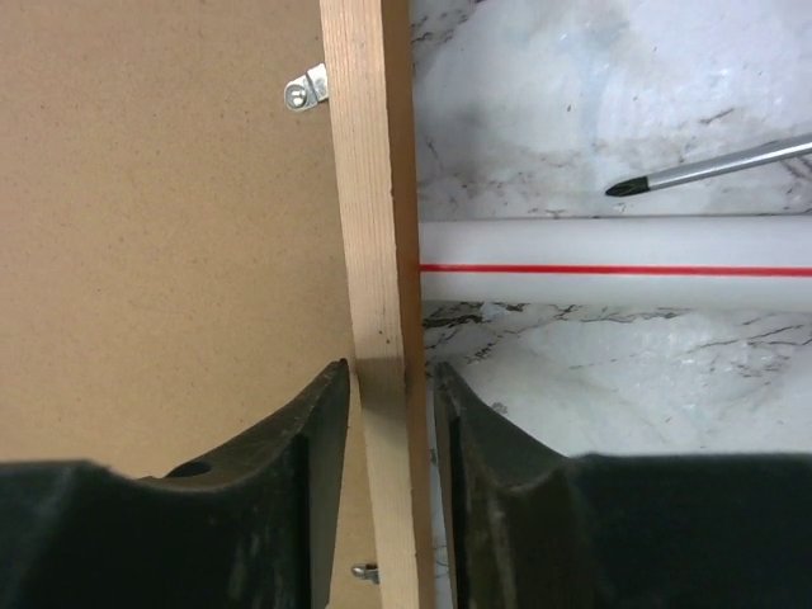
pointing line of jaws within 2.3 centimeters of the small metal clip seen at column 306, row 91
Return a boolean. False
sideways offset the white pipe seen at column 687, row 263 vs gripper 7.7 centimeters right
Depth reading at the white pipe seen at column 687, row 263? 12.7 centimeters
